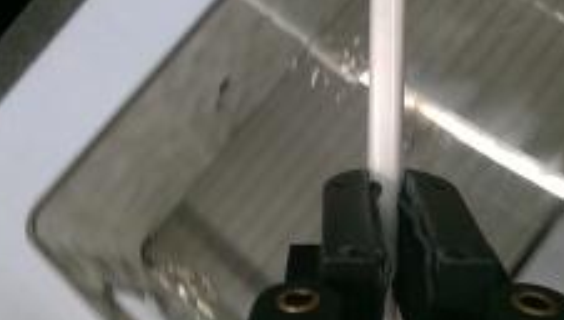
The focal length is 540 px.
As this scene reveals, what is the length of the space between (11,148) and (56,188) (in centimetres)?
13.8

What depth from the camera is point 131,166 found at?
24.4 centimetres

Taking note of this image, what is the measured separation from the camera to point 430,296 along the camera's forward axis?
0.231ft

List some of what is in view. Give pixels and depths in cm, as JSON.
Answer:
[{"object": "white chopstick", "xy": [388, 33], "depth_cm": 9.4}]

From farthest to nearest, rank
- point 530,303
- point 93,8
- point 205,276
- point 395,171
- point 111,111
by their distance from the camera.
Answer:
point 93,8, point 111,111, point 205,276, point 395,171, point 530,303

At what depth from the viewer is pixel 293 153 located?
0.273 m

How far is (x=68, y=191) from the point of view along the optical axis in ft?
0.737

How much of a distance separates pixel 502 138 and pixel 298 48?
11.2cm

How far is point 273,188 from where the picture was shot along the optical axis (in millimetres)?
271

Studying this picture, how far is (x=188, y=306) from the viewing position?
267mm

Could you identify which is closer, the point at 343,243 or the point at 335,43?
the point at 343,243

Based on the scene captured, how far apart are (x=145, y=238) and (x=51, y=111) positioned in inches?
4.34

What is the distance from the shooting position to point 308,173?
0.267m

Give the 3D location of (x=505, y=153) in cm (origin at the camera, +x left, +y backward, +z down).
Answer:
(-10.1, -23.8, -0.3)

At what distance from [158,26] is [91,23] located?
0.159ft

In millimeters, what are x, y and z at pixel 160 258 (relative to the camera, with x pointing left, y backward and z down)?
(60, -279, 50)

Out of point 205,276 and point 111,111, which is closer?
point 205,276

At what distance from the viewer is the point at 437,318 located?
0.227 ft
